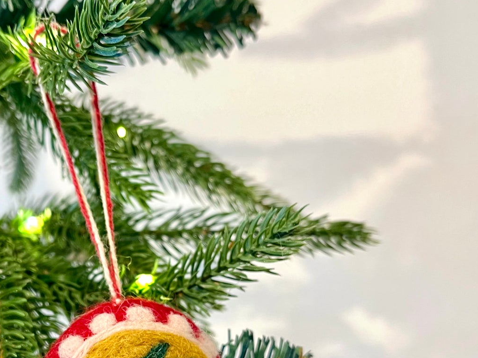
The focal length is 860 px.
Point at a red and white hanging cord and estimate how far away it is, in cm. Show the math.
Location: (75, 180)
Endpoints: (43, 26), (121, 296)
Span in the image = √((121 − 43)² + (296 − 26)²) = 281 px
Physical span ≈ 10.4 cm
Depth = focal length × physical span / span in the image = 860 × 10.4 / 281 = 31.8 cm
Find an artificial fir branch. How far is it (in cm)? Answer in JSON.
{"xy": [1, 325], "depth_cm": 30.7}
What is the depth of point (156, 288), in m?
0.339
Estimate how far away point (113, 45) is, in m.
0.268
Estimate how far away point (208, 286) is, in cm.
33.8
